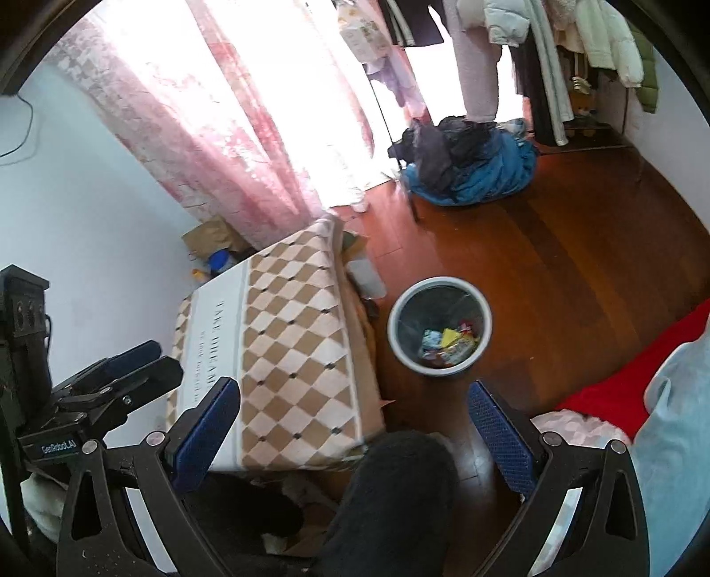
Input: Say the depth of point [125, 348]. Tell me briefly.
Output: 817 mm, roughly.
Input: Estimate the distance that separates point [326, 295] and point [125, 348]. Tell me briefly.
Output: Somewhere around 925 mm.
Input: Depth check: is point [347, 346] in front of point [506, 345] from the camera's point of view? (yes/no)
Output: Yes.
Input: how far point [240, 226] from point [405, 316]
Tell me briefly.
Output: roughly 881 mm
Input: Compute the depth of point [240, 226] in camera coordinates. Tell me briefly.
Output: About 1157 mm.
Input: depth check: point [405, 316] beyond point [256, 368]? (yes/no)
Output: Yes.
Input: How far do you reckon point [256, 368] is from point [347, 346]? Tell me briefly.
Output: Straight line: 212 mm.
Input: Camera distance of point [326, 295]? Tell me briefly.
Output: Around 581 mm.
